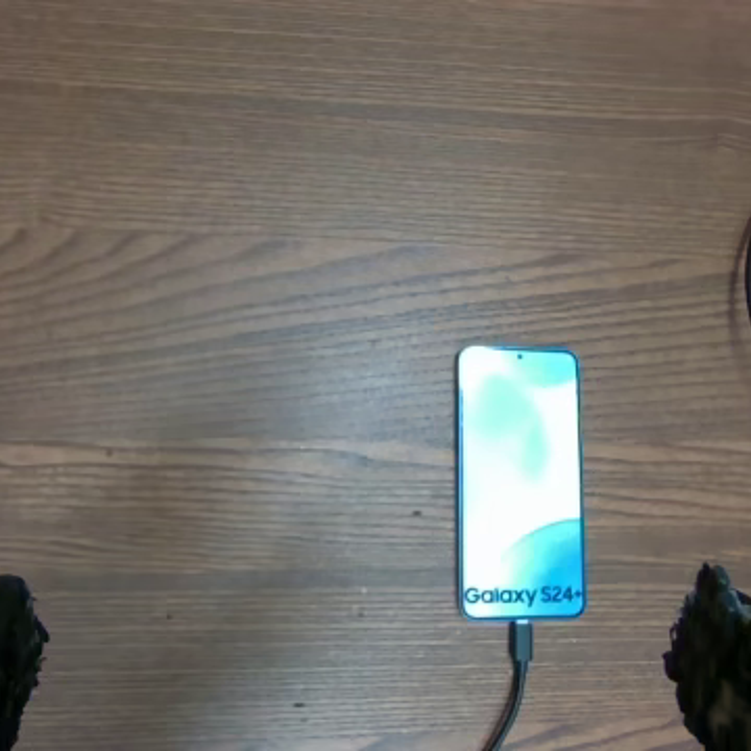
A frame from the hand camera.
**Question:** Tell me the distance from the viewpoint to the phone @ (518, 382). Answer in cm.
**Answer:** Approximately 41.0 cm.

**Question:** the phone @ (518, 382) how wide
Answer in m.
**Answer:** roughly 0.075 m

